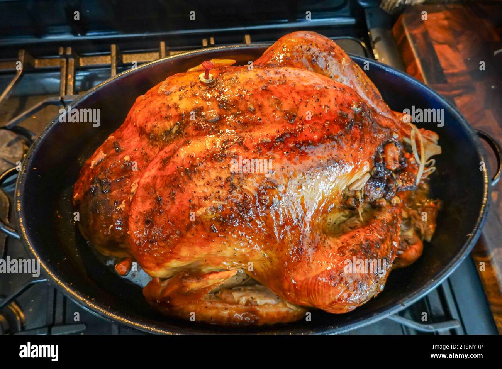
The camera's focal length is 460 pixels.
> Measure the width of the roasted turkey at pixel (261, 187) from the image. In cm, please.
24.4 cm
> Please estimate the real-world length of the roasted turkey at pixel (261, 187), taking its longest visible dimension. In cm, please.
34.2 cm
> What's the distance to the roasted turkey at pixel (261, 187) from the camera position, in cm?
40.9 cm
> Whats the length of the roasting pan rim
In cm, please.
43.7 cm
